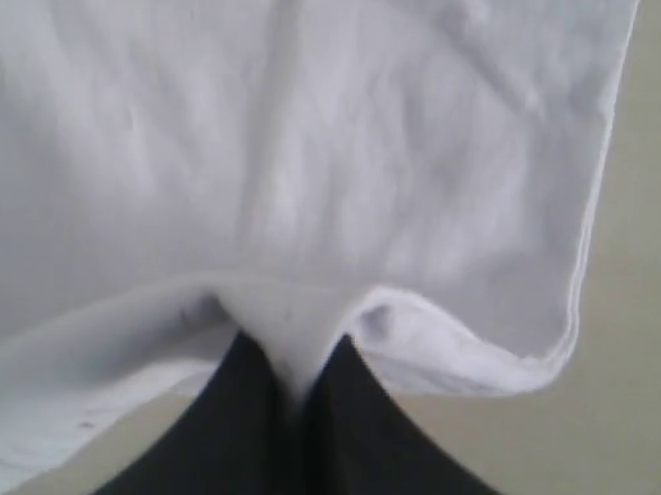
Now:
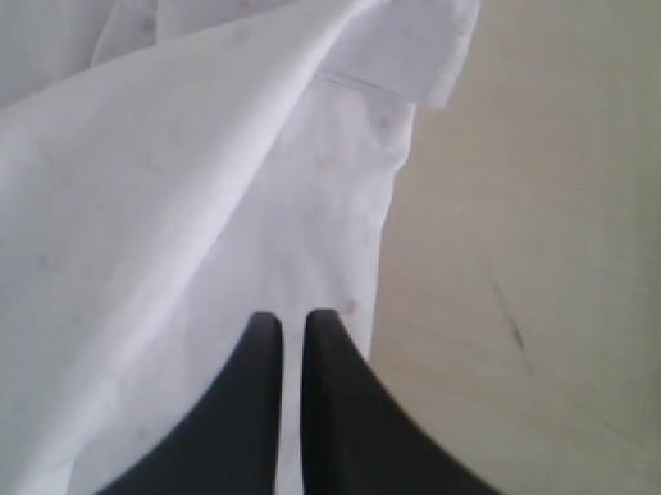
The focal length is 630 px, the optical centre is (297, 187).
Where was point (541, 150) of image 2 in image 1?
out of view
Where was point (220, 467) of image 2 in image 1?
on the gripper
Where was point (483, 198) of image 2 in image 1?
out of view
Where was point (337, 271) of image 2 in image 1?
out of view
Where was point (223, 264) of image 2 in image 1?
out of view
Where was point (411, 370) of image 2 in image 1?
out of view
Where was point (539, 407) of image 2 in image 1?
out of view
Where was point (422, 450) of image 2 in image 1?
on the gripper
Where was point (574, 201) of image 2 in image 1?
out of view
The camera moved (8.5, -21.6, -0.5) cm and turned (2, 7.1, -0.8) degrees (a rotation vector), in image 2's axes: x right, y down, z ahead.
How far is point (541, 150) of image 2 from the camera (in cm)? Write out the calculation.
Match in image 1: out of view, so can't triangulate
Depth by eye ≈ 23.1 cm
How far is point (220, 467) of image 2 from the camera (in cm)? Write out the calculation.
Match in image 1: it moves with the camera, so can't triangulate
Depth by eye ≈ 6.8 cm
